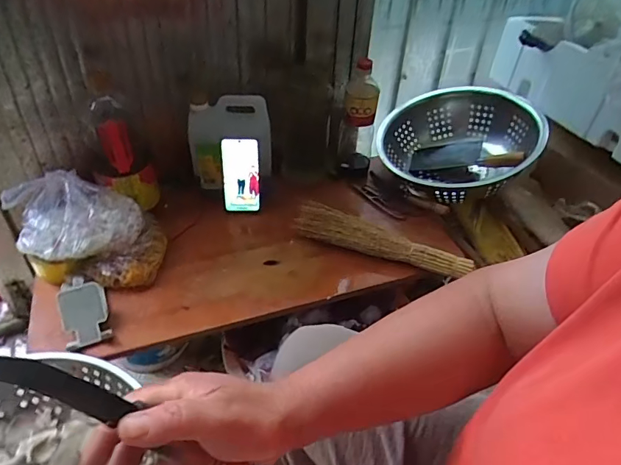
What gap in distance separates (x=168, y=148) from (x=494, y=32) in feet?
2.867

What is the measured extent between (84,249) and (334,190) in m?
0.523

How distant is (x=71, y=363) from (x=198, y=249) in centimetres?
31.5

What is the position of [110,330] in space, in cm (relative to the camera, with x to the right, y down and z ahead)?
(-31.8, 15.6, 70.5)

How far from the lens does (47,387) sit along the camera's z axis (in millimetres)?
268

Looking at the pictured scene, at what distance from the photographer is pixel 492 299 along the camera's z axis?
0.359 metres

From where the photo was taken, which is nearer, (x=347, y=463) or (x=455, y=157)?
(x=347, y=463)

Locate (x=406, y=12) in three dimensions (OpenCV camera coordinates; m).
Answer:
(0.227, -0.520, 1.048)

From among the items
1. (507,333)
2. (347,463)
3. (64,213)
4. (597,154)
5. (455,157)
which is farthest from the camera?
(455,157)

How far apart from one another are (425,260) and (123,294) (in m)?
0.544

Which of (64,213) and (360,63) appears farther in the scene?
(360,63)

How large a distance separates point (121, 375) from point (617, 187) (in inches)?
40.84

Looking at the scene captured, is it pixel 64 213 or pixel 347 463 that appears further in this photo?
pixel 64 213

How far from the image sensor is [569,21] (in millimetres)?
1120

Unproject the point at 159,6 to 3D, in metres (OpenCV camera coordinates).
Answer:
(-0.284, -0.423, 0.831)

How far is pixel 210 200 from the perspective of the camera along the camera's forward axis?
94.2 cm

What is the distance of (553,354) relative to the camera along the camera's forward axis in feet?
0.889

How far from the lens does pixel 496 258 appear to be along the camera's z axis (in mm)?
967

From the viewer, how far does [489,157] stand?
3.370ft

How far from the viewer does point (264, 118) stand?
2.859 feet

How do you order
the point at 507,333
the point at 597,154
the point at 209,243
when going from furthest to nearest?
the point at 597,154 > the point at 209,243 > the point at 507,333

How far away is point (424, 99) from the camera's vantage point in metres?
1.124

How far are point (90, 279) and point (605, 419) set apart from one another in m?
0.735
